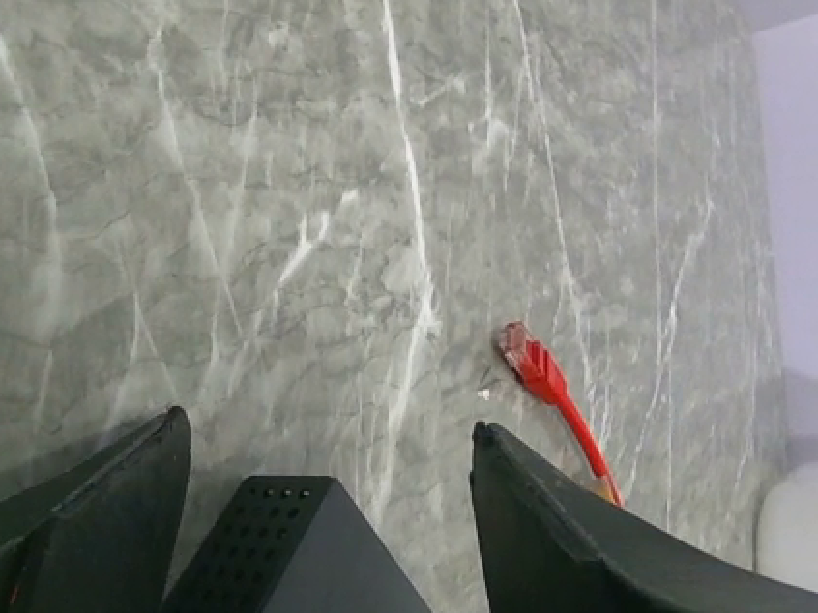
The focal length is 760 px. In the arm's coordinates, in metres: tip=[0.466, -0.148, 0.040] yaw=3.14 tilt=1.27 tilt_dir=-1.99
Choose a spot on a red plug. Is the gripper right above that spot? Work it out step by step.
Red plug: at (526, 358)
Going straight down, the gripper lands at: (229, 439)
Offset right in the image ≈ 0.139 m
Offset up in the image ≈ 0.036 m
Image right, in the arm's axes = (cos(yaw), sin(yaw)) = (cos(3.14), sin(3.14)) = (-1.000, 0.002)
Image up, in the arm's axes = (-sin(yaw), cos(yaw)) = (-0.002, -1.000)
Move = offset right × image right + offset up × image up = 0.139 × (-1.000, 0.002) + 0.036 × (-0.002, -1.000) = (-0.139, -0.036) m
Target = tip + move = (0.466, -0.148) + (-0.139, -0.036) = (0.327, -0.184) m
Length of the move = √((-0.139)² + (-0.036)²) = 0.144 m
Lined up (within 0.02 m)? 0.144 ≥ 0.02, so no
